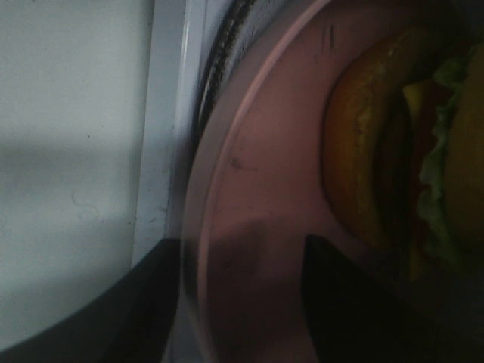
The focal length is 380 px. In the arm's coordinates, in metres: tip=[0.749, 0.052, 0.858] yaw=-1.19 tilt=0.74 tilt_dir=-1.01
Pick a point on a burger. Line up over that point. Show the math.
Burger: pixel (370, 151)
Going straight down, the gripper lands at: (123, 201)
Offset right in the image ≈ 0.085 m
Offset up in the image ≈ 0.024 m
Image right, in the arm's axes = (cos(yaw), sin(yaw)) = (cos(-1.19), sin(-1.19)) = (0.372, -0.928)
Image up, in the arm's axes = (-sin(yaw), cos(yaw)) = (0.928, 0.372)
Move = offset right × image right + offset up × image up = 0.085 × (0.372, -0.928) + 0.024 × (0.928, 0.372) = (0.054, -0.070) m
Target = tip + move = (0.749, 0.052) + (0.054, -0.070) = (0.803, -0.018) m
Length of the move = √(0.054² + (-0.070)²) = 0.088 m
Lined up already (within 0.02 m)? 0.088 ≥ 0.02, so no
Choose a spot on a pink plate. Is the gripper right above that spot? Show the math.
Pink plate: pixel (265, 151)
Going straight down, the gripper lands at: (123, 201)
Offset right in the image ≈ 0.040 m
Offset up in the image ≈ 0.027 m
Image right, in the arm's axes = (cos(yaw), sin(yaw)) = (cos(-1.19), sin(-1.19)) = (0.372, -0.928)
Image up, in the arm's axes = (-sin(yaw), cos(yaw)) = (0.928, 0.372)
Move = offset right × image right + offset up × image up = 0.040 × (0.372, -0.928) + 0.027 × (0.928, 0.372) = (0.040, -0.027) m
Target = tip + move = (0.749, 0.052) + (0.040, -0.027) = (0.789, 0.025) m
Length of the move = √(0.040² + (-0.027)²) = 0.048 m
Lined up (within 0.02 m)? 0.048 ≥ 0.02, so no
